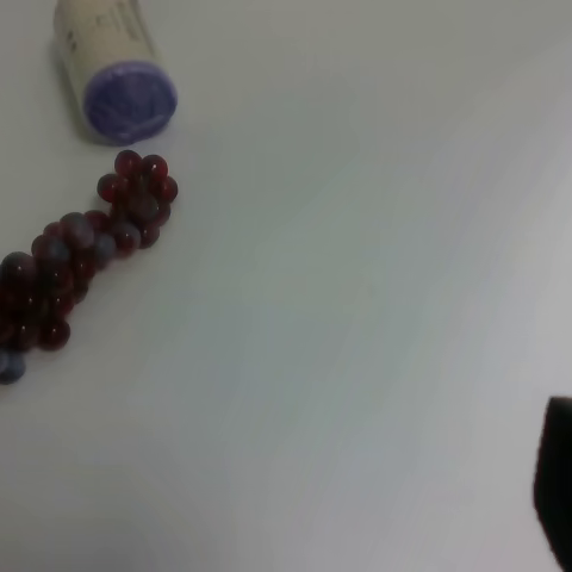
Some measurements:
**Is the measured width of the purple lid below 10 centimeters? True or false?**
True

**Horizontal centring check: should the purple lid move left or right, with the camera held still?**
Right

